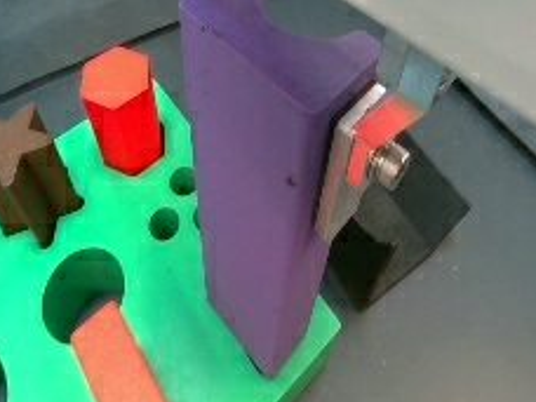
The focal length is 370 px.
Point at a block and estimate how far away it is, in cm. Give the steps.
Position in the image: (116, 92)
Edge pixels: (90, 118), (157, 105)
Apparent size = √((157 − 90)² + (118 − 105)²) = 68 px
Actual size ≈ 4.6 cm
Distance = focal length × actual size / apparent size = 370 × 4.6 / 68 = 25.0 cm
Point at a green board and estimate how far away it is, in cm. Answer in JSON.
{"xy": [135, 238], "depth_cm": 25.7}
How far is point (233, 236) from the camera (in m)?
0.168
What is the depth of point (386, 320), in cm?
28.7
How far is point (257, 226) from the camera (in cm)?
14.9
